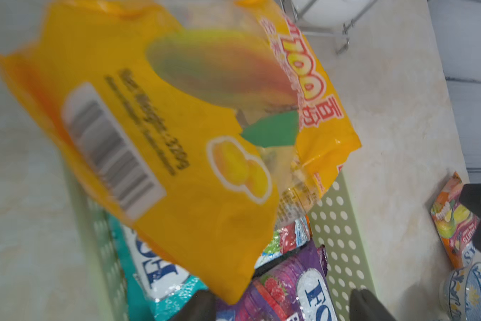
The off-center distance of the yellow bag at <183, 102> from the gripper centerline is 3.8 centimetres left.
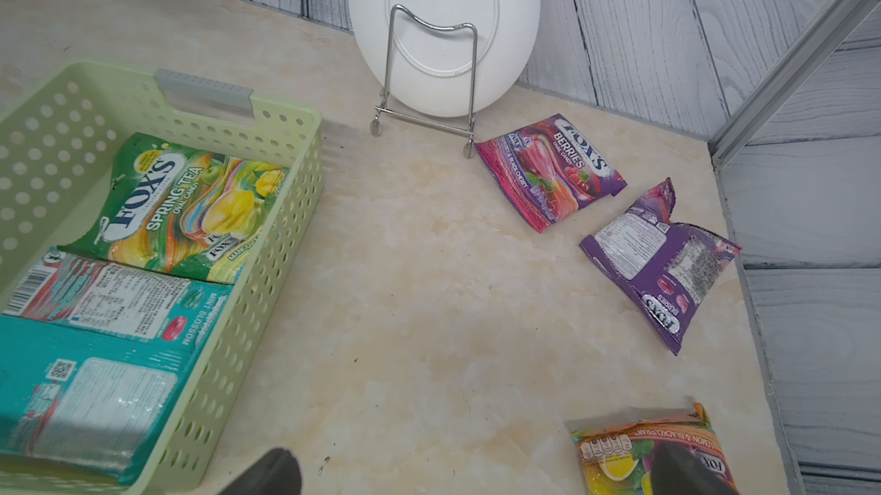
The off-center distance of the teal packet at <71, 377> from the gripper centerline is 26.7 centimetres left.
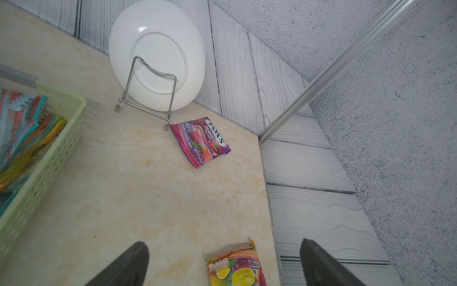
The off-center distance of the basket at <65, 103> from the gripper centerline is 26.7 centimetres left.
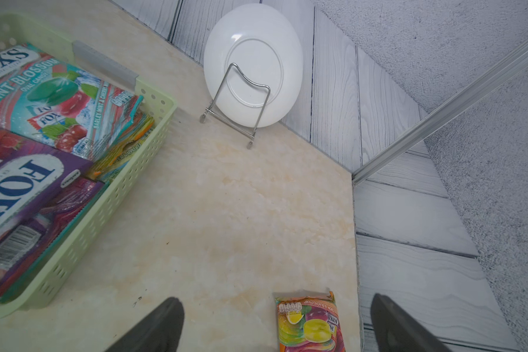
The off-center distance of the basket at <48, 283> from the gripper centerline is 20.3 centimetres left.
